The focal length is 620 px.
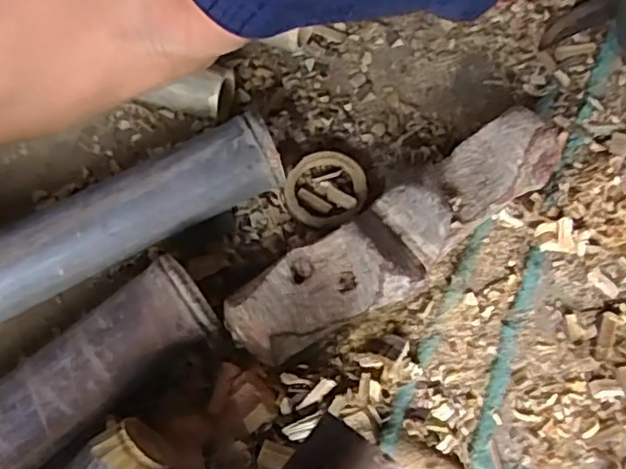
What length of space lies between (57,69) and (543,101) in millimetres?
513

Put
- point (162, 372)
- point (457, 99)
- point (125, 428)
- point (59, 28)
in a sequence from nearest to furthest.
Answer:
point (59, 28) → point (125, 428) → point (162, 372) → point (457, 99)

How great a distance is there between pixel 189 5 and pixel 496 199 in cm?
37.7

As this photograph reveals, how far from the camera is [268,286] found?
527mm

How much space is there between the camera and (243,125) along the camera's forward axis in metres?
0.55

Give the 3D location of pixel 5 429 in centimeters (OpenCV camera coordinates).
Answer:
(-23.6, 14.9, 47.9)

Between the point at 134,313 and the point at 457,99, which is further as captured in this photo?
the point at 457,99

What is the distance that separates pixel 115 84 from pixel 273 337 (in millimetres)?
289

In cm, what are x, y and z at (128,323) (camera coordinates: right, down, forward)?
(-14.8, 7.1, 50.1)

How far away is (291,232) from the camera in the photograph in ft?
1.95

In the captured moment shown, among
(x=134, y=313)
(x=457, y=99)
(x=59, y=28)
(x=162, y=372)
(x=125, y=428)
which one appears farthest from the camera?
(x=457, y=99)

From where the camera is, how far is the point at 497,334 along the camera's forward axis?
56.3 centimetres

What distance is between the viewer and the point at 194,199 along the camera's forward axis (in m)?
0.55

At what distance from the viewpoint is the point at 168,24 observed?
25.0cm

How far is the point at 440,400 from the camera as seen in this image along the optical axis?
21.40 inches

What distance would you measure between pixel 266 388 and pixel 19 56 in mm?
368

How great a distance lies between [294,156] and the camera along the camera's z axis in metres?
0.62

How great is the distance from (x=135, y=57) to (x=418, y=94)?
1.424ft

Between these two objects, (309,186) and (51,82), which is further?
(309,186)

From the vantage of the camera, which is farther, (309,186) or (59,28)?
(309,186)

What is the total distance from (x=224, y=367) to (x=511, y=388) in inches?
9.92

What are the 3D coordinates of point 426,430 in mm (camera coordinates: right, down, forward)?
(97, 167, 534)

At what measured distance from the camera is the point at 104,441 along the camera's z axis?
1.409 ft
